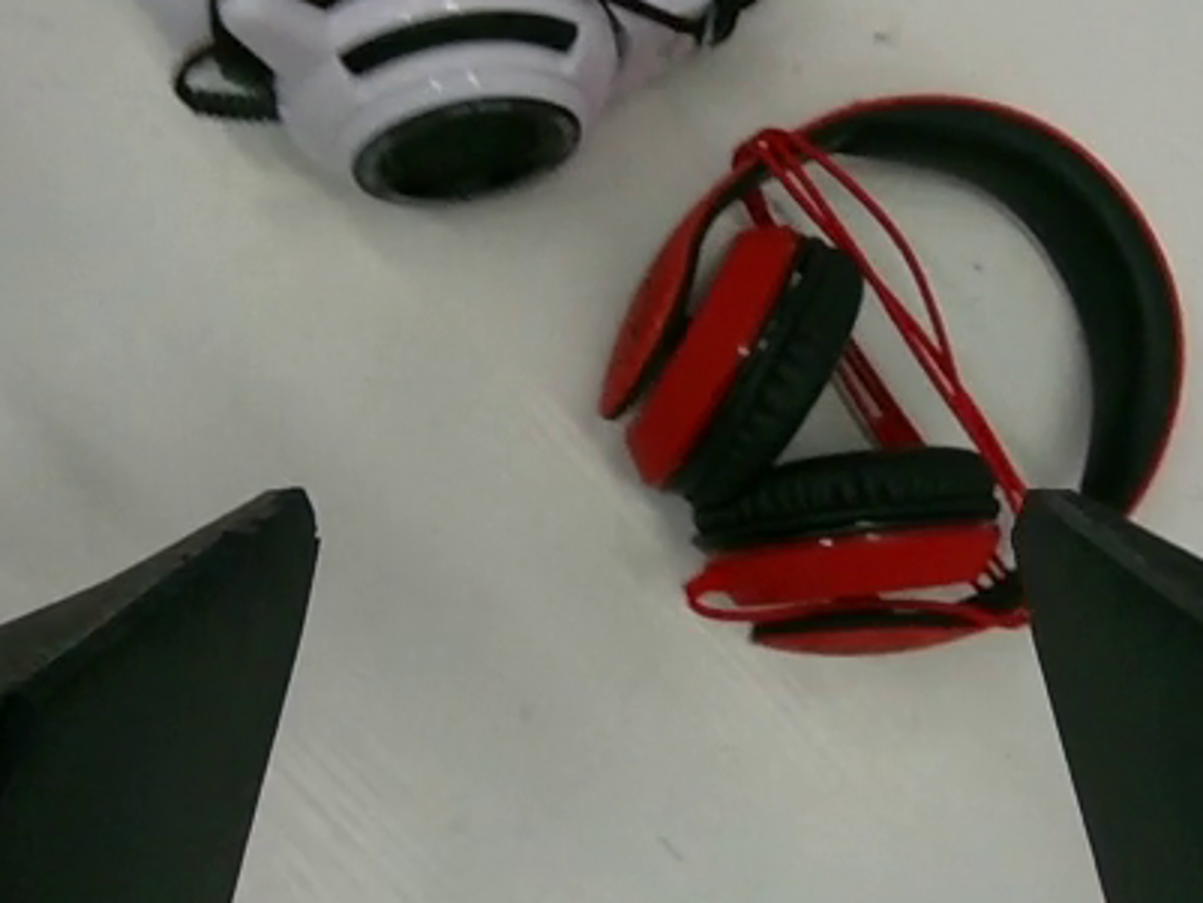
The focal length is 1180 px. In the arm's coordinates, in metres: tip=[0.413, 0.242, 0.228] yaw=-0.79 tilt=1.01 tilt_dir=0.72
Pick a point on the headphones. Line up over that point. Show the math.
Headphones: pixel (439, 55)
Where the gripper would land: (598, 500)
Error right in the image ≈ -0.044 m
Error up in the image ≈ 0.113 m
Image right, in the arm's axes = (cos(yaw), sin(yaw)) = (cos(-0.79), sin(-0.79)) = (0.704, -0.710)
Image up, in the arm's axes = (-sin(yaw), cos(yaw)) = (0.710, 0.704)
Move = error right × image right + error up × image up = -0.044 × (0.704, -0.710) + 0.113 × (0.710, 0.704) = (0.049, 0.111) m
Goal = tip + move = (0.413, 0.242) + (0.049, 0.111) = (0.462, 0.353) m
Distance to move = √(0.049² + 0.111²) = 0.121 m
Lined up before the move (within 0.02 m)? 0.121 ≥ 0.02, so no
